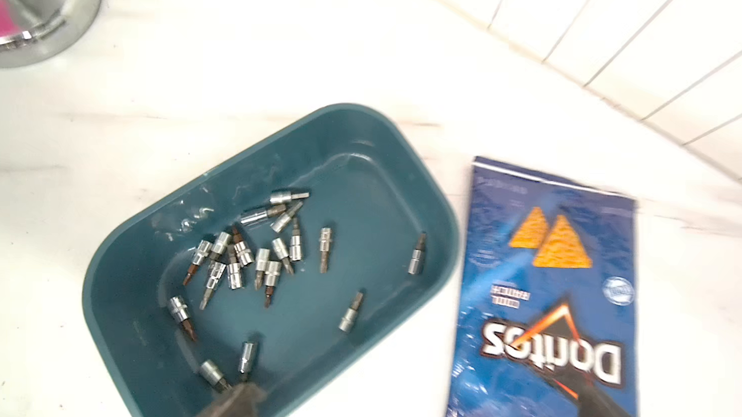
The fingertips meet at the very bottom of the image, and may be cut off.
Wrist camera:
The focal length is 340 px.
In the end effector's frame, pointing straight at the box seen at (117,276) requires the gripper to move down.
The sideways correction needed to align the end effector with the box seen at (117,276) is 8.3 inches left.
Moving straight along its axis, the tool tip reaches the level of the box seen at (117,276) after 5.0 inches.
